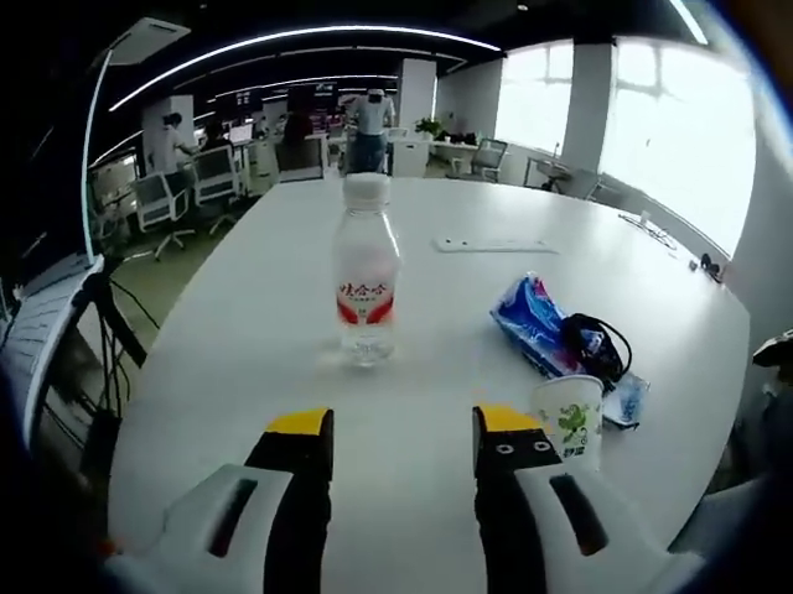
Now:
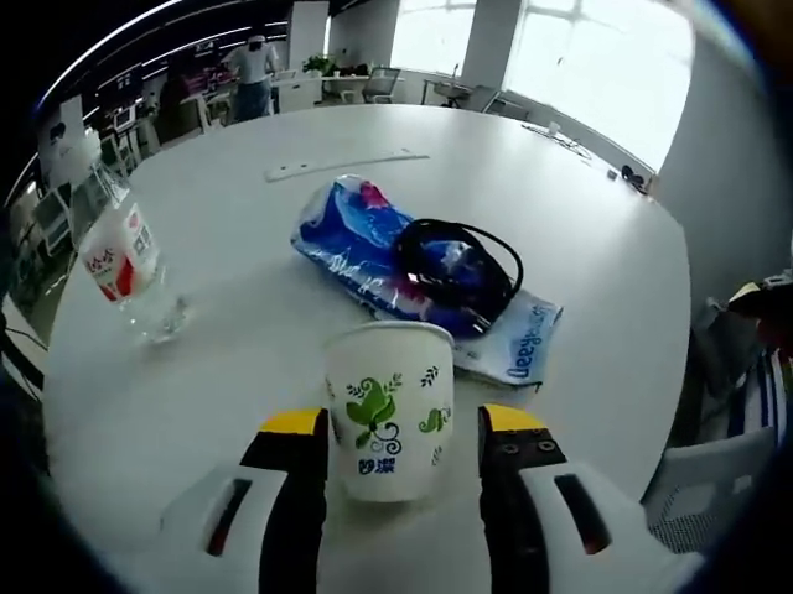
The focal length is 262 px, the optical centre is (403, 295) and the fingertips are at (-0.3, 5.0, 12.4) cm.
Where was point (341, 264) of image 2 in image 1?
[526, 336]
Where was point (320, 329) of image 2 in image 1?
[499, 381]
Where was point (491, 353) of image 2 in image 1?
[610, 406]
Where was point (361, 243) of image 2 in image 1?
[539, 324]
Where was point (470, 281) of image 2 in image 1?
[605, 359]
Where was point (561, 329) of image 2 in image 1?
[647, 398]
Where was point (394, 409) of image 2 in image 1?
[585, 421]
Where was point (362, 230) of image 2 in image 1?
[539, 315]
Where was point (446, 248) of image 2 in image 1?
[592, 335]
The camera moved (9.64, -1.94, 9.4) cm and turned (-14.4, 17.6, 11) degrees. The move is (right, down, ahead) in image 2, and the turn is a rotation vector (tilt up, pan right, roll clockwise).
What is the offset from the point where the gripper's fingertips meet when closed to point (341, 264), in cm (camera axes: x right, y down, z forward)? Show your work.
Same point in image 1: (526, 336)
Lens distortion: too large to triangulate
Estimated depth ≈ 19.6 cm
Right of the camera ≈ -4.8 cm
Down from the camera ≈ -2.4 cm
Offset = (right, down, depth) - fingertips = (-4.8, -2.4, 19.6) - (-0.3, 5.0, 12.4) = (-4.5, -7.4, 7.2) cm
Is that point where the fingertips would close? no
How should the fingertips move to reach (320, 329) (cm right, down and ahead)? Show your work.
Same point in image 1: (499, 381)
Lens distortion: too large to triangulate
Estimated depth ≈ 18.3 cm
Right of the camera ≈ -6.1 cm
Down from the camera ≈ 2.5 cm
Offset = (right, down, depth) - fingertips = (-6.1, 2.5, 18.3) - (-0.3, 5.0, 12.4) = (-5.8, -2.5, 5.9) cm
Is that point where the fingertips would close? no
